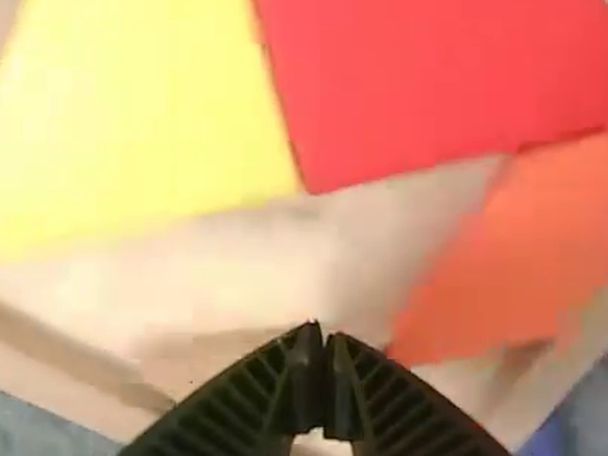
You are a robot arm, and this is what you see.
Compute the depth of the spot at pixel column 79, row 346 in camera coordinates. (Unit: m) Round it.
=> 0.14 m
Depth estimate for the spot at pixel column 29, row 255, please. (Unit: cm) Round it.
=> 13 cm
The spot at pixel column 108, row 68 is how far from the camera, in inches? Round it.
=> 4 in
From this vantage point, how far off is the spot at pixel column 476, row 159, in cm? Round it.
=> 12 cm
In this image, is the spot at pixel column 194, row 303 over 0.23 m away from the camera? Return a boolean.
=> false
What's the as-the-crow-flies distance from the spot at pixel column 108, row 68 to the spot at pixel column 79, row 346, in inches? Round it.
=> 2 in
